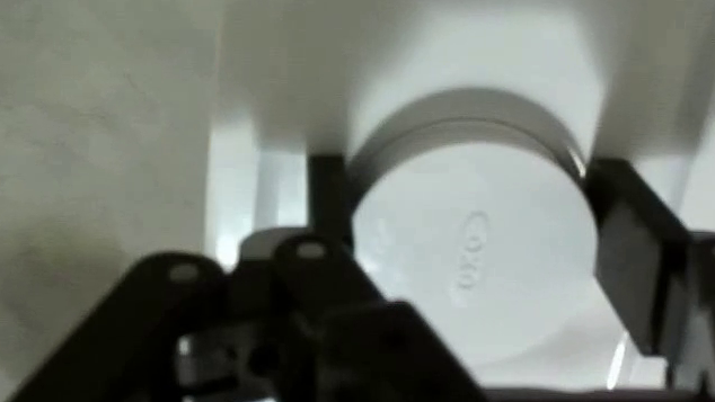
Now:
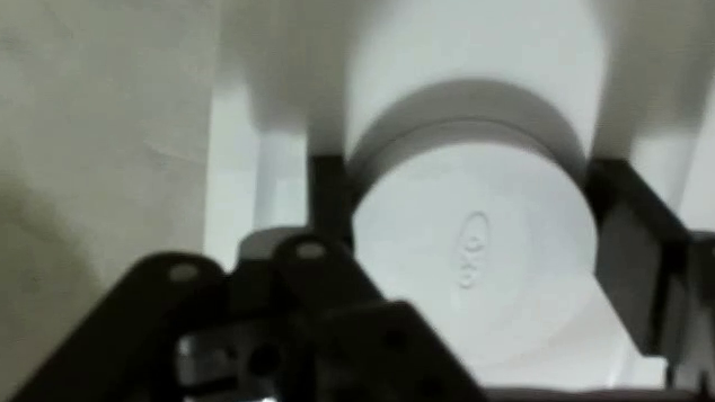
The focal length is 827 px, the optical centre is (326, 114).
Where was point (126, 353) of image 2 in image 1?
on the gripper
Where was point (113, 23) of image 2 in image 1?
[189, 93]
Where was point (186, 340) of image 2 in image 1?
on the gripper
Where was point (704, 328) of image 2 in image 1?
on the gripper
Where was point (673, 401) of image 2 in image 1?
on the gripper
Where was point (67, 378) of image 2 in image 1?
on the gripper
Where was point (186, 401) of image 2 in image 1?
on the gripper
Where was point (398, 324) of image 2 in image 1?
on the gripper
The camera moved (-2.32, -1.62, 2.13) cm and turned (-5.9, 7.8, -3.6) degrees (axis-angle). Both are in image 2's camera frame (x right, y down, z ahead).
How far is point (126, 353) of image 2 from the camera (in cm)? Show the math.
Match in image 1: it moves with the camera, so can't triangulate
Depth by eye ≈ 9.9 cm
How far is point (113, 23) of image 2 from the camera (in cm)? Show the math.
Match in image 1: (189, 93)
Lens distortion: small
With the camera's turn undone = (189, 93) rotated by (5.9, -7.8, 3.6) degrees = (73, -8)
Parallax in x = 73 - 113 = -40 px
Pixels from centre = 73 - 326 = -253 px
Depth = (focal length · move right - pixels from centre · move ahead) / parallax = (827 · (-2.32) - (-253) · 2.13) / (-40) = (-1918.64 - (-538.89)) / (-40) = -1379.75 / (-40) = 34.5 cm
